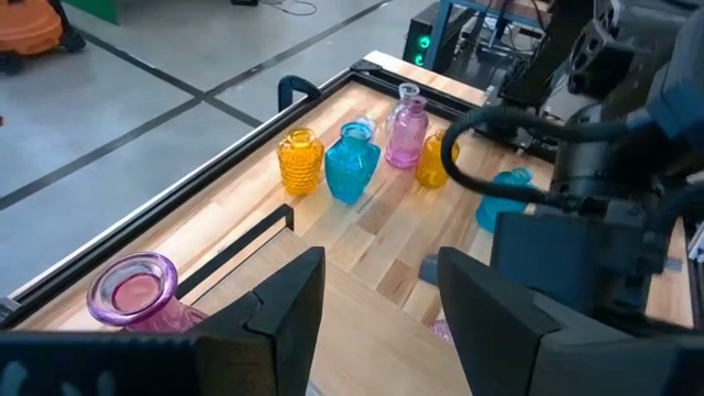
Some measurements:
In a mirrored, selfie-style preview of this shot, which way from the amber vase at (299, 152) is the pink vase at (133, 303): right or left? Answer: Right.
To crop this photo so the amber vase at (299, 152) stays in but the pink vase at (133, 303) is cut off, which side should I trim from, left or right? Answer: Left.
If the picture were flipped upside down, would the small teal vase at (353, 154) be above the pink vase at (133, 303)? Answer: No.
